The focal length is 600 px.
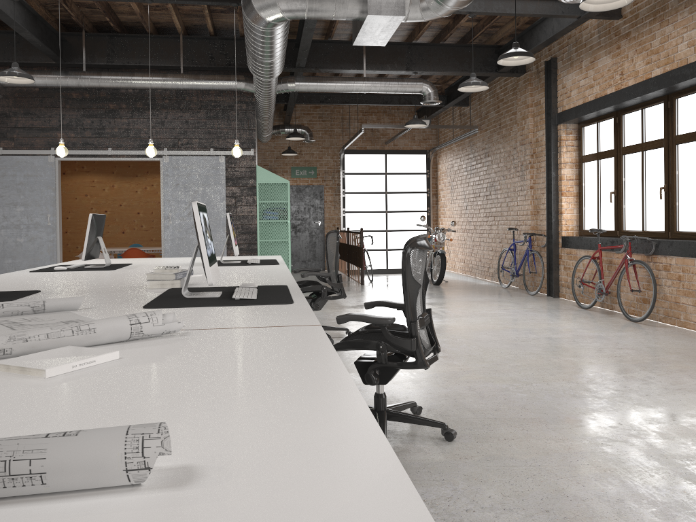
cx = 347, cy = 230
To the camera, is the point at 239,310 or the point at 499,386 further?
the point at 499,386

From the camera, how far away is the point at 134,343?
1.91 metres

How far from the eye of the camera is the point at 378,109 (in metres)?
14.9

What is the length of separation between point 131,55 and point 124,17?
543mm

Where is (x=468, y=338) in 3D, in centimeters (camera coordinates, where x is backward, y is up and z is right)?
(-593, -106, 119)

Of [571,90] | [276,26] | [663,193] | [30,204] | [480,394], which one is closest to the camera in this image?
[480,394]

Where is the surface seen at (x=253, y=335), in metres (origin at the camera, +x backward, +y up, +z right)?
(-2.02, -0.35, -0.32)

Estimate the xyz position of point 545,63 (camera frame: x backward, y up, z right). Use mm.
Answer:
(-9073, 2516, 2976)

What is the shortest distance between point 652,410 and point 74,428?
349cm

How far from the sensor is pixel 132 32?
31.4 feet

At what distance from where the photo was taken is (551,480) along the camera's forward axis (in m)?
2.64

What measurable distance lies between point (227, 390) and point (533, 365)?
12.8ft

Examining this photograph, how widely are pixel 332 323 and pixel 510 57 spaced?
345 cm

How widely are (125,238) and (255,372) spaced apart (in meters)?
13.6

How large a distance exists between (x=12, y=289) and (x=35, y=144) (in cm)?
634

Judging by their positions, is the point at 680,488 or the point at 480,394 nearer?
the point at 680,488

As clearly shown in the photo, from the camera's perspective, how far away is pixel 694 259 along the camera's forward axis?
6.12m

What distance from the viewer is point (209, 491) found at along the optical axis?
0.84m

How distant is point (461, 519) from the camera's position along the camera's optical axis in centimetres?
231

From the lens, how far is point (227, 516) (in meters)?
0.77

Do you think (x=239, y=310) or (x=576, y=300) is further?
(x=576, y=300)

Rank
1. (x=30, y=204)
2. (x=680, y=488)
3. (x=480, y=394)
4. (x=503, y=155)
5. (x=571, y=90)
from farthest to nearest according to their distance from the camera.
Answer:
(x=503, y=155), (x=30, y=204), (x=571, y=90), (x=480, y=394), (x=680, y=488)

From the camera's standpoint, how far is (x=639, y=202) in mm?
7431
